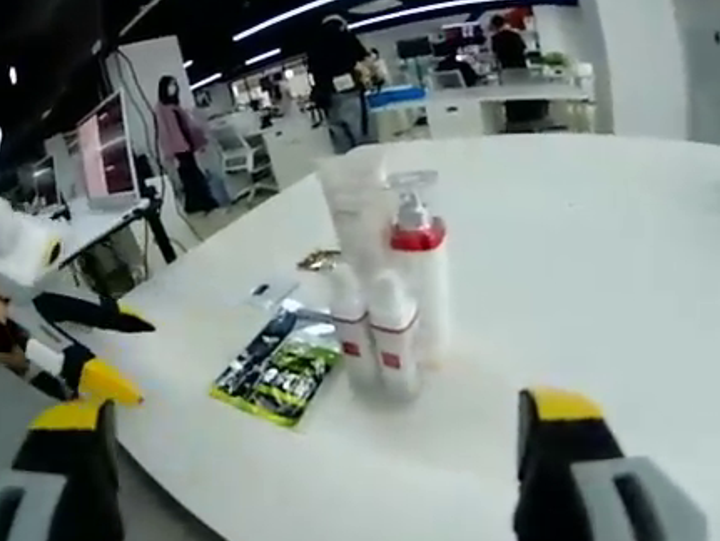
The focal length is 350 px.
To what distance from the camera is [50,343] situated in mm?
182

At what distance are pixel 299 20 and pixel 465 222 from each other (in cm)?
515.3

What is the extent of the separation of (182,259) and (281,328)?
38.2 cm

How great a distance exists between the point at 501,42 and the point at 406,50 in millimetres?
1704

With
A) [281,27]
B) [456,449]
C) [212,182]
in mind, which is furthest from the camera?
[281,27]

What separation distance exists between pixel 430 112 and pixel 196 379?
7.672ft

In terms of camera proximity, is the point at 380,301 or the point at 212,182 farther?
the point at 212,182

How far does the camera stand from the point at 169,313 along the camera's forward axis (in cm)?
47.2

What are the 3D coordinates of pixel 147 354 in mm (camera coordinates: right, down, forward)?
(-270, 116, 386)

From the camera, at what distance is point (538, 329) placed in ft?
1.011

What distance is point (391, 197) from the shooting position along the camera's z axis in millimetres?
252

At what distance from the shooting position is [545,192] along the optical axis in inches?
22.50

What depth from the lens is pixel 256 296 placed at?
469 millimetres

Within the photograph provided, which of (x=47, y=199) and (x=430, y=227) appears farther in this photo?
(x=47, y=199)

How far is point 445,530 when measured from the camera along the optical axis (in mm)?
173

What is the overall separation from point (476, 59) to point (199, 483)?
462.2 centimetres

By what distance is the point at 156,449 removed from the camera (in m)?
0.255

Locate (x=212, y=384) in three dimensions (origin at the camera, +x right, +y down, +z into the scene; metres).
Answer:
(-0.148, 0.122, 0.327)

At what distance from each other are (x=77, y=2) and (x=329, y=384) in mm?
711

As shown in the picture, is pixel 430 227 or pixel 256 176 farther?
pixel 256 176

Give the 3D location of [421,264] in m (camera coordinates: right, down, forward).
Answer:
(0.045, -0.004, 0.252)

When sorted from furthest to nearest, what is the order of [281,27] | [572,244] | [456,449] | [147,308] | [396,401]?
[281,27], [147,308], [572,244], [396,401], [456,449]

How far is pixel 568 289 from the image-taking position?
0.343 m
